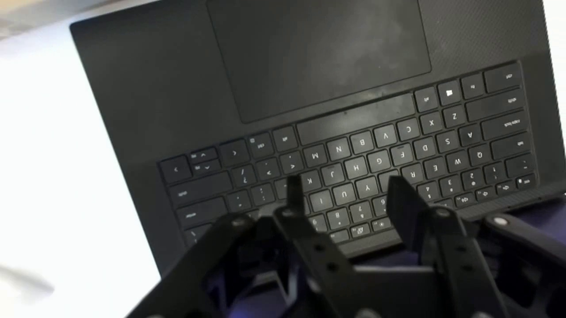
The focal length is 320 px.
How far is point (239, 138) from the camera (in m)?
0.24
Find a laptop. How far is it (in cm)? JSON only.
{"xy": [350, 93], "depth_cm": 24.4}
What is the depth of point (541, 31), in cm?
24.8
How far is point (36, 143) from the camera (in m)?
0.23
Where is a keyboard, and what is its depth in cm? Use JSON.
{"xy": [441, 135], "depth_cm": 25.3}
